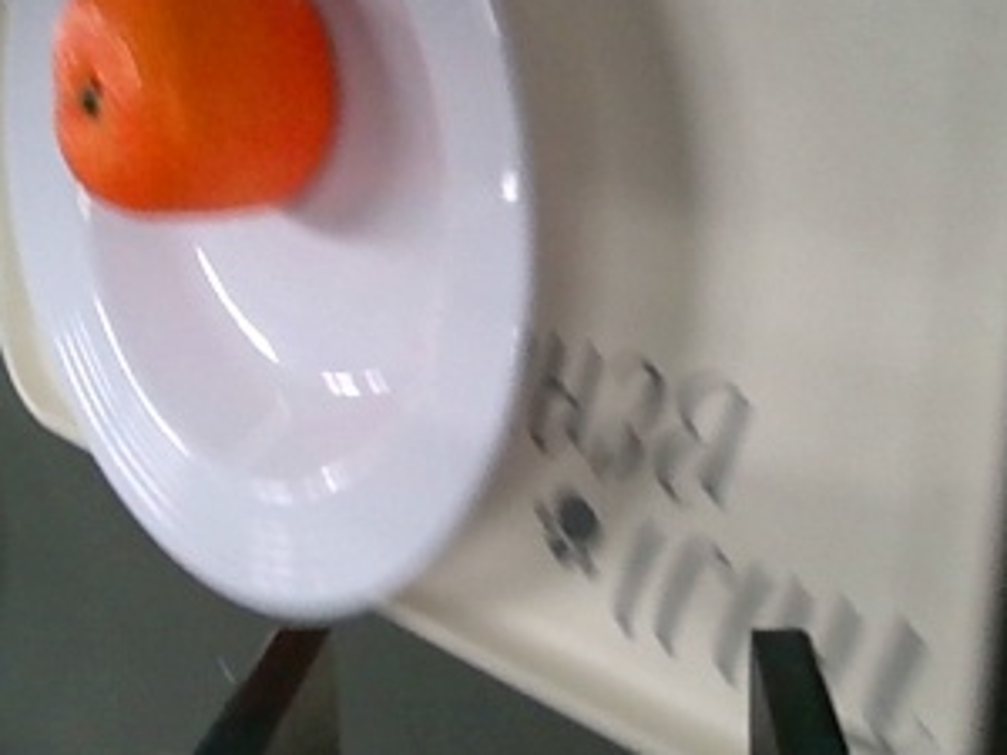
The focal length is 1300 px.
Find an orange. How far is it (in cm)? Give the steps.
Pixel: (196, 85)
Edge pixels: (55, 85), (337, 85)
Size in the image = 337 - 55 = 282 px
Physical size ≈ 6.8 cm
Depth = focal length · physical size / size in the image = 1300 · 6.8 / 282 = 31.3 cm
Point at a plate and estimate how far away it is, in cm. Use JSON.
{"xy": [293, 377], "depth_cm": 36.4}
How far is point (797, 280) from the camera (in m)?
0.26
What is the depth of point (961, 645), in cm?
24.6
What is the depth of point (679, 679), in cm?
29.1
